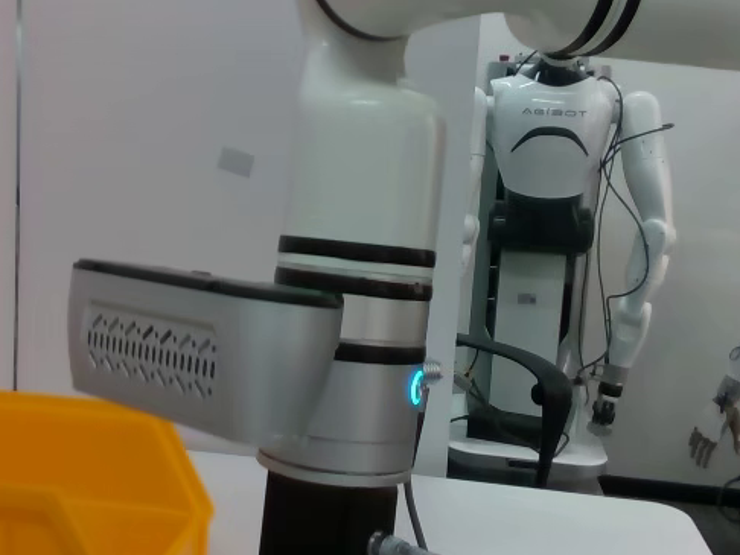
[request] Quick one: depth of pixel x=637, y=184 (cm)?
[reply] 229.5
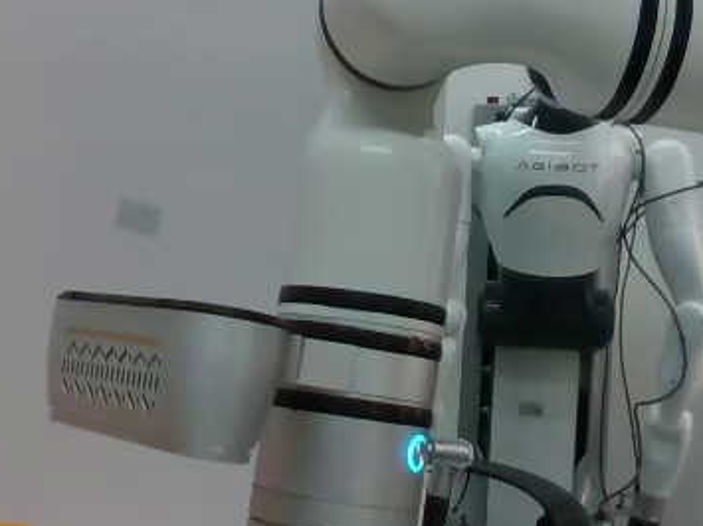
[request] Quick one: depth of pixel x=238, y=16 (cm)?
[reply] 80.5
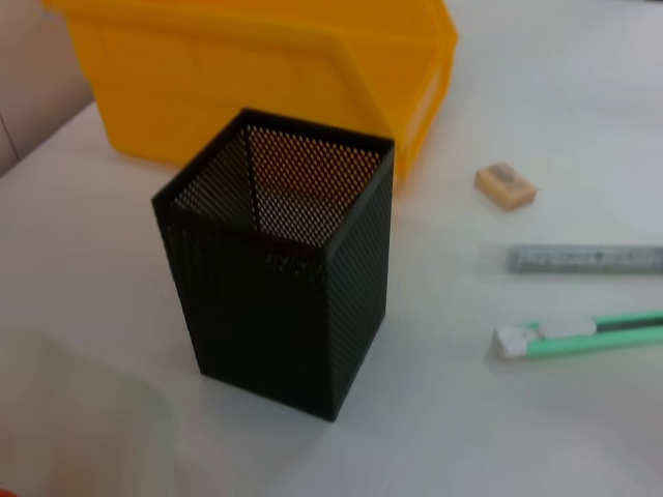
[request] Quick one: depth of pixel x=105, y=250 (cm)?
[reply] 37.6
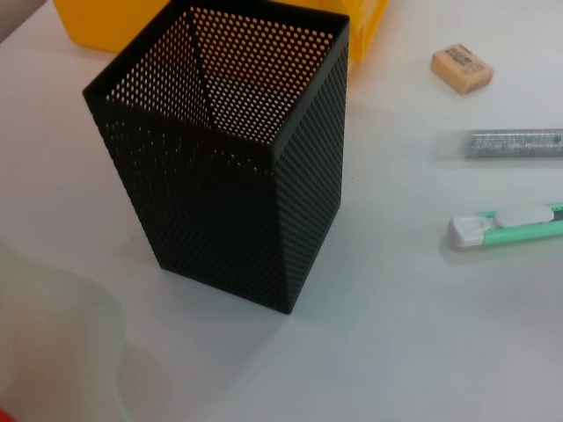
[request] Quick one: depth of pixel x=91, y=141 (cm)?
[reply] 32.9
